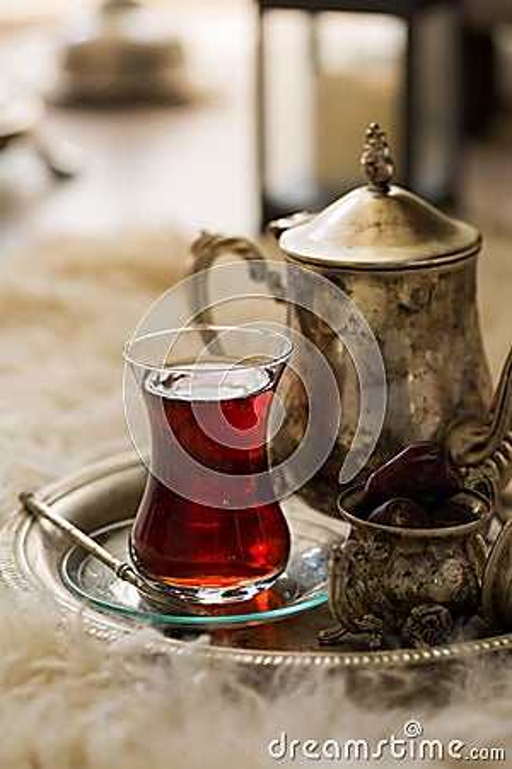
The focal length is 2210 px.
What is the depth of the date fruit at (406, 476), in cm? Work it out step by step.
Endpoints: (364, 492), (461, 478)
Actual size: about 3.3 cm
Size in the image = sqrt((461 - 364)^2 + (492 - 478)^2) = 98 px
Depth = focal length * actual size / size in the image = 2210 * 3.3 / 98 = 74.4 cm
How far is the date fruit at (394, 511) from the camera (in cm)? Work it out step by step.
Endpoints: (368, 516), (429, 522)
Actual size: about 2.0 cm
Size in the image = sqrt((429 - 368)^2 + (522 - 516)^2) = 61 px
Depth = focal length * actual size / size in the image = 2210 * 2.0 / 61 = 72.5 cm
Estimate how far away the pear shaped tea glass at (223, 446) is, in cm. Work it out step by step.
Endpoints: (216, 329), (214, 604)
Actual size: about 9.6 cm
Size in the image = sqrt((216 - 214)^2 + (604 - 329)^2) = 275 px
Depth = focal length * actual size / size in the image = 2210 * 9.6 / 275 = 77.1 cm
